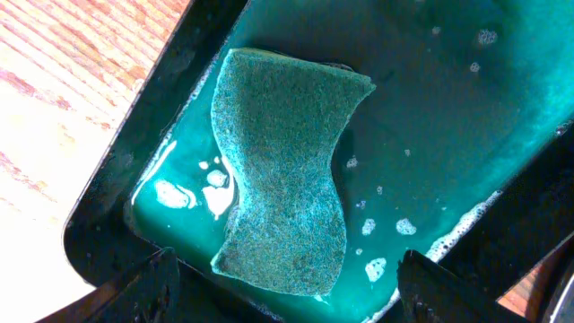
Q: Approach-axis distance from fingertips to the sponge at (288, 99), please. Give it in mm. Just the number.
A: 63
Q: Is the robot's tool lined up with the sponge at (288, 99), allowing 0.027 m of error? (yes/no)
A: no
